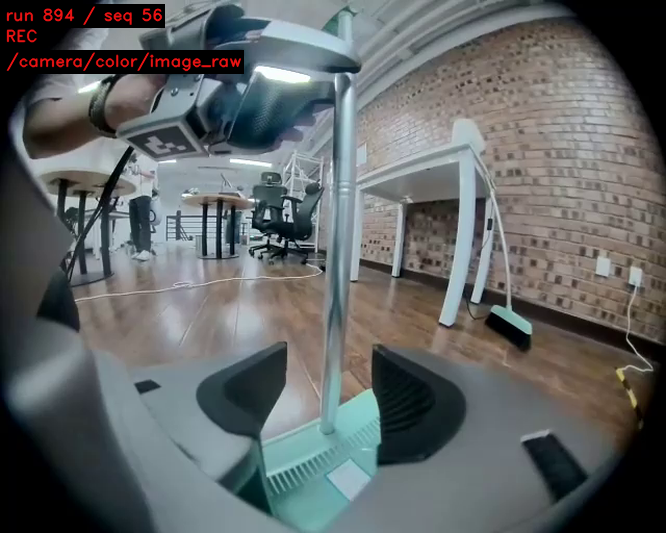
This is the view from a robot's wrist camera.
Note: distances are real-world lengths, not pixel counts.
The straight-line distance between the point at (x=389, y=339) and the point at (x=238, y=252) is 257.9 cm.
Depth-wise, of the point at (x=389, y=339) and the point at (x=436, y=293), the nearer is the point at (x=389, y=339).
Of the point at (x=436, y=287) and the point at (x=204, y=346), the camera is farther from the point at (x=436, y=287).
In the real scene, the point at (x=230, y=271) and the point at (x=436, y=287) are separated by 162.5 cm, point to point.
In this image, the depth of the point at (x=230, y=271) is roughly 113.2 cm.
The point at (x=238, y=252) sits 231.9 cm from the camera.
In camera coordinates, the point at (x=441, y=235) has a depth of 102.0 cm.
